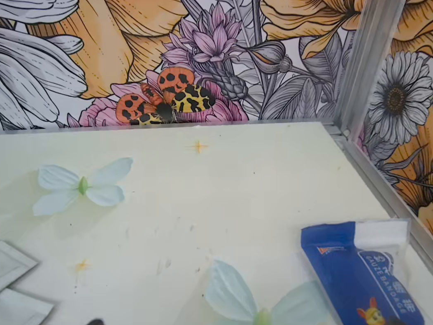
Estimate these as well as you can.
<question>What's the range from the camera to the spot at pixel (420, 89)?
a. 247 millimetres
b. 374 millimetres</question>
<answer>b</answer>
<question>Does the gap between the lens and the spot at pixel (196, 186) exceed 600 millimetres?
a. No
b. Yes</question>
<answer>a</answer>
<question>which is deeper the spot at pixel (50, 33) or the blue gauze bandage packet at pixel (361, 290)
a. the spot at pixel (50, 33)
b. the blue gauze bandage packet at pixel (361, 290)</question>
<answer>a</answer>
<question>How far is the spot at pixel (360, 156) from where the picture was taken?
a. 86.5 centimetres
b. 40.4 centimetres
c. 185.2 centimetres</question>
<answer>b</answer>
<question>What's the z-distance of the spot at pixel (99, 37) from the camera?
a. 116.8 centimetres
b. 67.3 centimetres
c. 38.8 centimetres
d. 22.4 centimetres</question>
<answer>c</answer>
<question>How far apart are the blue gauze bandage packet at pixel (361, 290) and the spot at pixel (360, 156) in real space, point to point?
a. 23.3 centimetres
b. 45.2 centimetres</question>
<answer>a</answer>
